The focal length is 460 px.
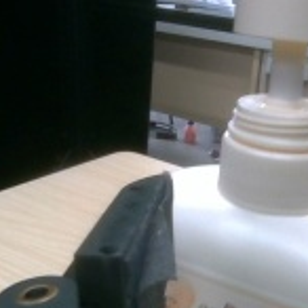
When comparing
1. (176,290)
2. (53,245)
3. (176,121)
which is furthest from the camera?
(176,121)

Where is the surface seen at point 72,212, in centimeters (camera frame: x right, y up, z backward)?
(-8.7, -6.5, -53.1)

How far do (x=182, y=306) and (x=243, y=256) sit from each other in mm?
26

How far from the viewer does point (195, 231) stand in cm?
13.3

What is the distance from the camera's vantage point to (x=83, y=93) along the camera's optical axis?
1.565 metres

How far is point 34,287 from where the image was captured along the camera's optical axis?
7.1cm

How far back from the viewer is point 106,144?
163.1 centimetres

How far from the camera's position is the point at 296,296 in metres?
0.116

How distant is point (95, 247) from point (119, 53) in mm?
1456

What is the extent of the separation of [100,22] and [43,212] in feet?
3.510

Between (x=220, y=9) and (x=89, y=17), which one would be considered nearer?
(x=89, y=17)

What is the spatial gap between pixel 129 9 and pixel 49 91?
1.224ft

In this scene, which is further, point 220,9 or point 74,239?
point 220,9

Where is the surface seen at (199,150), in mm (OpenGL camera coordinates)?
(260, 16, -2568)

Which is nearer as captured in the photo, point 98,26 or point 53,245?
point 53,245

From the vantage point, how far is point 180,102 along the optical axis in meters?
2.007

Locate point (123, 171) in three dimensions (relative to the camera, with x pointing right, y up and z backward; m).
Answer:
(-0.039, -0.025, -0.642)

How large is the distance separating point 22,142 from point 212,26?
2.294 feet

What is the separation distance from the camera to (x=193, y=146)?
2614mm

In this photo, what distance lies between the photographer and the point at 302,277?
4.58 inches

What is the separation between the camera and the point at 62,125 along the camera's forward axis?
5.282ft

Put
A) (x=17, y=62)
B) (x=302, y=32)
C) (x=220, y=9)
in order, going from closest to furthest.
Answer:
(x=302, y=32) < (x=17, y=62) < (x=220, y=9)
